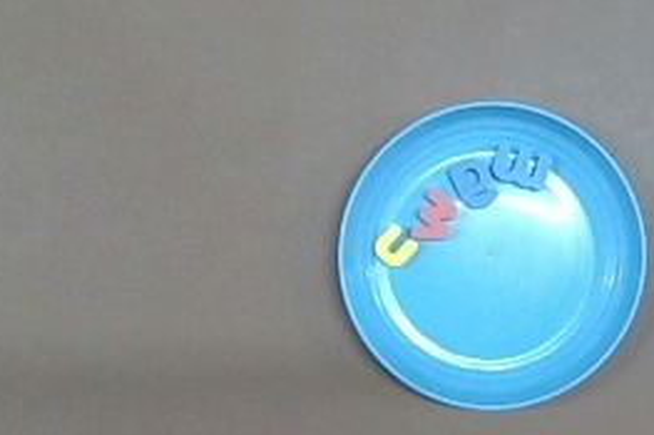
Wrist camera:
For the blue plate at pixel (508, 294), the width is 20 centimeters.
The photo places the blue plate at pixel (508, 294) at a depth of 64 centimeters.
